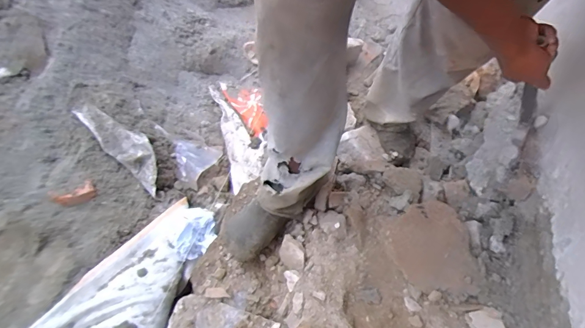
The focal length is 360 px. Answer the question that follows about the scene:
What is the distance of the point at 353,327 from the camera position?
0.63 m

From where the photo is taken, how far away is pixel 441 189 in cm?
81.5

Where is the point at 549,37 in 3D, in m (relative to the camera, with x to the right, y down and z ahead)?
(0.358, -0.176, 0.505)

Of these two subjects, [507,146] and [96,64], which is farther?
[96,64]

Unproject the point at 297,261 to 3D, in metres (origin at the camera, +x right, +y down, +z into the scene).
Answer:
(0.009, 0.188, 0.698)

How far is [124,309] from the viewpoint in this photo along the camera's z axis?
66.2cm

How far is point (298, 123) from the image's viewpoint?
564 mm

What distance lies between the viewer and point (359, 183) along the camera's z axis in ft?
2.78

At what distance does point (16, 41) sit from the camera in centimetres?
91.0

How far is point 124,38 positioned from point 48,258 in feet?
1.88

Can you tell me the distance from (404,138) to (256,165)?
15.72 inches

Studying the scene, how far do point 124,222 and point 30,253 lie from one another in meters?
0.18

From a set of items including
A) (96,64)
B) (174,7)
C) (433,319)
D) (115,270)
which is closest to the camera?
(433,319)

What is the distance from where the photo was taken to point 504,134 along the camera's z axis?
80.9 cm

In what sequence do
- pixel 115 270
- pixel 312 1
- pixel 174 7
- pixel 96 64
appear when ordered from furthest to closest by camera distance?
pixel 174 7 → pixel 96 64 → pixel 115 270 → pixel 312 1

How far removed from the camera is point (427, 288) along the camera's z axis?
665 mm

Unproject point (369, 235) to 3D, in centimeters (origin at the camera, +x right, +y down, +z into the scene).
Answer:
(15.4, 14.4, 72.8)

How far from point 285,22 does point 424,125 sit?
71.0 cm

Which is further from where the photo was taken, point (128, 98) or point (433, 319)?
point (128, 98)

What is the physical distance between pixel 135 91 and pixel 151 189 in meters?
0.28

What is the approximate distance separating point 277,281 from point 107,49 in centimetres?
71.3

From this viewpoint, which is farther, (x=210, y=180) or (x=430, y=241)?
(x=210, y=180)

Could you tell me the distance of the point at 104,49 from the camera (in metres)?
0.91
